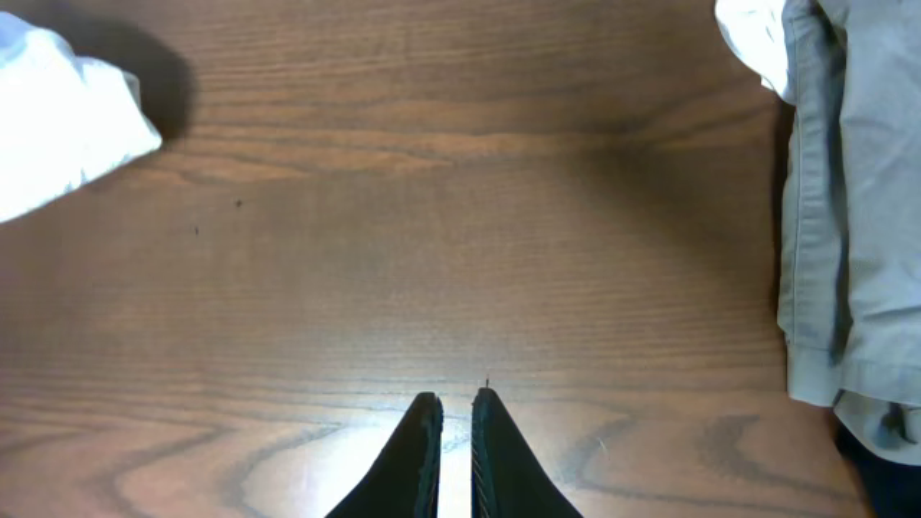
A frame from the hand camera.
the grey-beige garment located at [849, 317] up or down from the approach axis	down
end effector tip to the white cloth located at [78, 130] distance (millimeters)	352
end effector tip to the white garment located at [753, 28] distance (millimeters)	353
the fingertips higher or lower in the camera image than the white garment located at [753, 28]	lower
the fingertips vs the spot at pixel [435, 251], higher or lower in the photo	lower
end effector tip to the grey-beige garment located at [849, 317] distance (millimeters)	283
